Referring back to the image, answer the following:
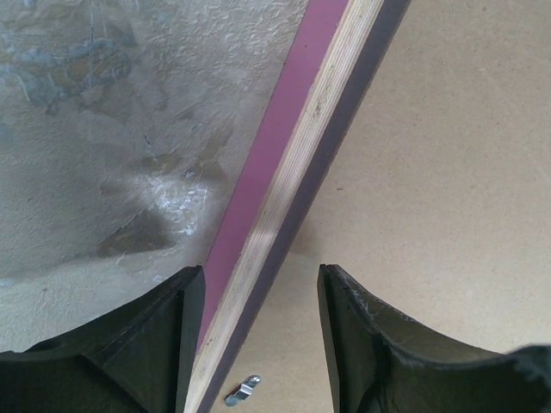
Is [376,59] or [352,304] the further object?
[376,59]

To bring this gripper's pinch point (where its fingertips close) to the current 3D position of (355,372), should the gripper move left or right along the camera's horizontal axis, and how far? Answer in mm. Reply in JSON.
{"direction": "right", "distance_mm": 25}

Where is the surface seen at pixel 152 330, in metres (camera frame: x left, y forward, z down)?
(0.029, 0.088, 0.030)

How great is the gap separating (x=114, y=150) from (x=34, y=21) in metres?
0.04

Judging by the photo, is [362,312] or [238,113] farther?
[238,113]

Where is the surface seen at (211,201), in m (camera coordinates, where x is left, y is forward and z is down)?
(0.027, 0.157, -0.002)

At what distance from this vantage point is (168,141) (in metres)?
0.13

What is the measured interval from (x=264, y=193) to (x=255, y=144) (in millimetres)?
21

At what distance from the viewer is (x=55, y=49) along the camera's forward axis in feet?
0.34

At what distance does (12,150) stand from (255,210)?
0.281ft

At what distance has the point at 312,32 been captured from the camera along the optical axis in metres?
0.14

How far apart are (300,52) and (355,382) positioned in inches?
4.48

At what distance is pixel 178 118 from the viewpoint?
13.1 centimetres

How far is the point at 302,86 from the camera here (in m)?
0.14

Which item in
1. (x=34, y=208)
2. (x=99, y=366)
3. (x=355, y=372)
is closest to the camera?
(x=99, y=366)

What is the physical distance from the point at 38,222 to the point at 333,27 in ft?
0.40

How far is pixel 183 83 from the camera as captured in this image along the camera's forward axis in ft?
0.41

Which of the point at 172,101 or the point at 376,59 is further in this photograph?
the point at 376,59

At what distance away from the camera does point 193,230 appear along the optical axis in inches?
6.27

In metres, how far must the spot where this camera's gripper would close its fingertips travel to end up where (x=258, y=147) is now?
0.05

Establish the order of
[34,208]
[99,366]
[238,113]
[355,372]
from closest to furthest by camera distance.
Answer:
[99,366] < [355,372] < [34,208] < [238,113]

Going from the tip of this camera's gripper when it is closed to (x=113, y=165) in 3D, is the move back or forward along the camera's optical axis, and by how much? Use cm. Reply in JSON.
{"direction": "back", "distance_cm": 2.1}

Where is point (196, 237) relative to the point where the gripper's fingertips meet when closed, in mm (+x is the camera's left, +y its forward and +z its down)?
(29, 15, -13)

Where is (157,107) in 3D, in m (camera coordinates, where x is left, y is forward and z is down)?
(0.040, 0.125, -0.033)

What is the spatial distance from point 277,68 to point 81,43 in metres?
0.07

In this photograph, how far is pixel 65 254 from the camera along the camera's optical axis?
0.437 ft

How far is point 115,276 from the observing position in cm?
15.0
